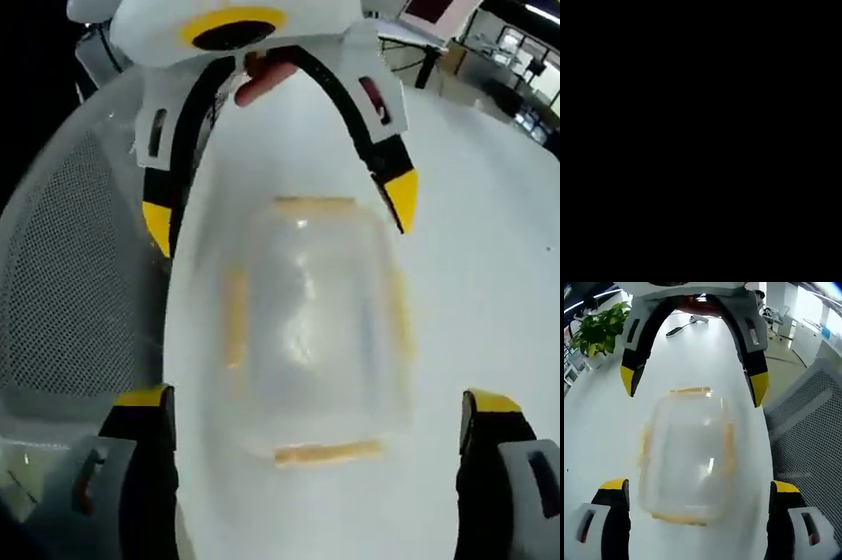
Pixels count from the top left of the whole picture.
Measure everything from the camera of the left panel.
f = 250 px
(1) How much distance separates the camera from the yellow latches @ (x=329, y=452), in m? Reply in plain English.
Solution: Relative to the camera, the yellow latches @ (x=329, y=452) sits at a depth of 0.174 m.
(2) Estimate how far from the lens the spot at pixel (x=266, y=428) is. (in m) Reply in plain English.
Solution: The z-distance from the camera to the spot at pixel (x=266, y=428) is 0.186 m.
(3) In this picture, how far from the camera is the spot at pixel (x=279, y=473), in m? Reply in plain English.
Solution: Looking through the camera, the spot at pixel (x=279, y=473) is about 0.168 m away.
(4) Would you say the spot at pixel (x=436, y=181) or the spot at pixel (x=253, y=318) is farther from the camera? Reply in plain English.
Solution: Comparing the spot at pixel (x=253, y=318) and the spot at pixel (x=436, y=181), the more distant object is the spot at pixel (x=436, y=181).
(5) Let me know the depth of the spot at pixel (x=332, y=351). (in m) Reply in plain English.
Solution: Looking through the camera, the spot at pixel (x=332, y=351) is about 0.209 m away.
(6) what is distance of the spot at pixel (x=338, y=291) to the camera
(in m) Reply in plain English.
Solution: Seen from the camera, the spot at pixel (x=338, y=291) lies at a depth of 0.230 m.
